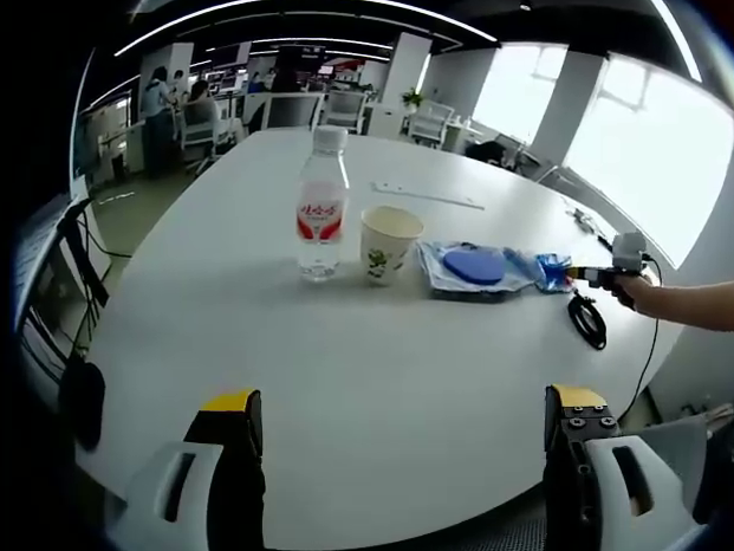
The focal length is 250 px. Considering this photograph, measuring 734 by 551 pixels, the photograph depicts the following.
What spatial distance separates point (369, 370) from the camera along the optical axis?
0.227 metres

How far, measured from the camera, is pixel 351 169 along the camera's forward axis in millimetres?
609

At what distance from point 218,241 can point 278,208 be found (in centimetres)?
13.0

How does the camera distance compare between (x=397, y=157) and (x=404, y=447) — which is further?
(x=397, y=157)

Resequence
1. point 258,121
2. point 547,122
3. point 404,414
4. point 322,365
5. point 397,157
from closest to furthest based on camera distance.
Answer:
point 404,414, point 322,365, point 397,157, point 258,121, point 547,122

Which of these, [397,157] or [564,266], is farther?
[397,157]

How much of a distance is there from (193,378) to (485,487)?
0.288m

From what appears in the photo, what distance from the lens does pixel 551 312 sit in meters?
0.331

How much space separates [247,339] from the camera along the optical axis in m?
0.228

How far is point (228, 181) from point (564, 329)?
0.730 meters

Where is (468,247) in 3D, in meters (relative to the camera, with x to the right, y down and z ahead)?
(0.174, -0.049, 0.405)

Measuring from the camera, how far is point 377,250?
0.907 ft

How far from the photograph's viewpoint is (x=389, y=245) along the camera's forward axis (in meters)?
0.267

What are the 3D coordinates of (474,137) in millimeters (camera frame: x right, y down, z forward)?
(1404, -1906, 2815)

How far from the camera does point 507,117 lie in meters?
2.792

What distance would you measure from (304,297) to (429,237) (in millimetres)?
249

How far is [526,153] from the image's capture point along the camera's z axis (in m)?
2.236

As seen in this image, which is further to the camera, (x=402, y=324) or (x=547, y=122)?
(x=547, y=122)

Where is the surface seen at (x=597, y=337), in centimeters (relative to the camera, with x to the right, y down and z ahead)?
(40.2, 10.7, 29.1)

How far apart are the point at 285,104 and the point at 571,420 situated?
202.0 cm

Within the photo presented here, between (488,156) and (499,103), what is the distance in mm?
1762

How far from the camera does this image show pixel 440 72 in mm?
4197

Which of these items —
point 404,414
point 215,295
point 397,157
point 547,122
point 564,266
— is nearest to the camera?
point 404,414
